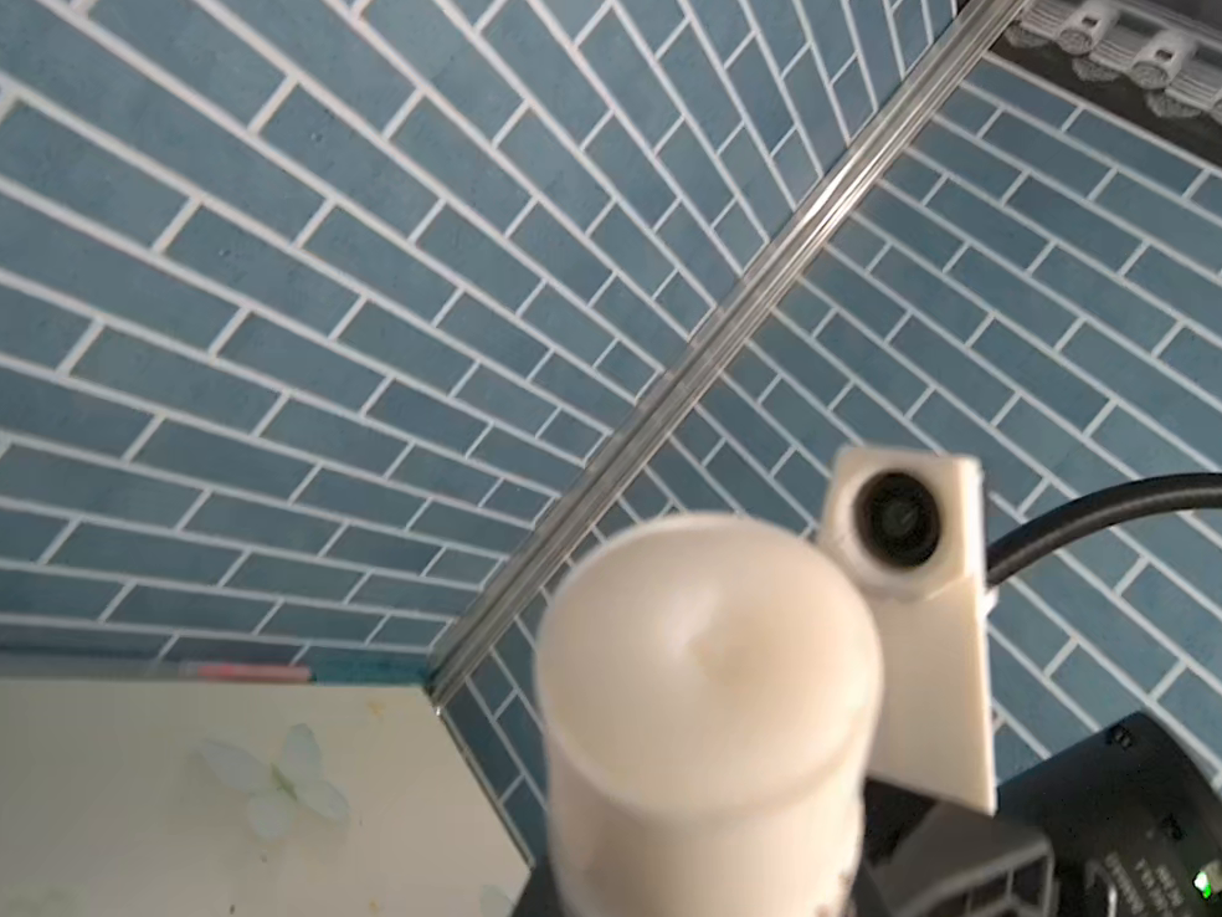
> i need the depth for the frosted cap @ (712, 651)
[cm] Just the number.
5.8
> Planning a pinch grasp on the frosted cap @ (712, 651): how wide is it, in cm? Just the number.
2.4
